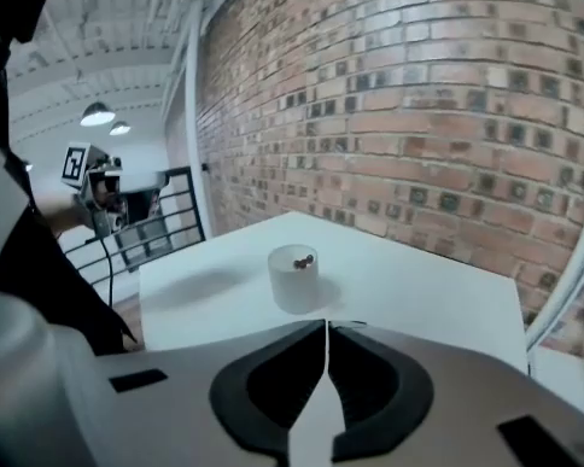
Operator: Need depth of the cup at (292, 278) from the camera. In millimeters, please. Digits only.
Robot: 270
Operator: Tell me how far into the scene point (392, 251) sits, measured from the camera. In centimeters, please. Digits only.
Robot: 44.2
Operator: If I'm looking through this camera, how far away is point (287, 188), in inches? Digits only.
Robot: 32.5
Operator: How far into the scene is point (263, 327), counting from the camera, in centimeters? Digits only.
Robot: 28.6
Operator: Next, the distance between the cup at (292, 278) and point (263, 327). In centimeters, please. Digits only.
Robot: 10.3
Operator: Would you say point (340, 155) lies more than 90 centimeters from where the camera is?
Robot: No.
